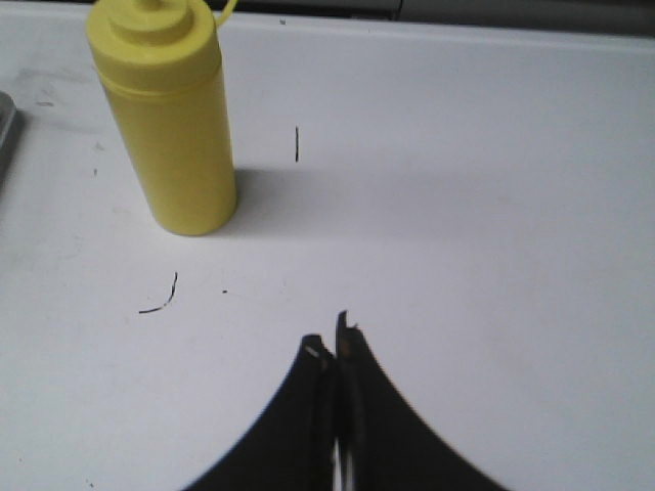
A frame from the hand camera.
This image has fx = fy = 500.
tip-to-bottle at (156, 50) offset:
Left 82 mm, up 68 mm and forward 151 mm.
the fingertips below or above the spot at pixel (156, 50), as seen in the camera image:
Below.
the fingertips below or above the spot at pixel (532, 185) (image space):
Below.
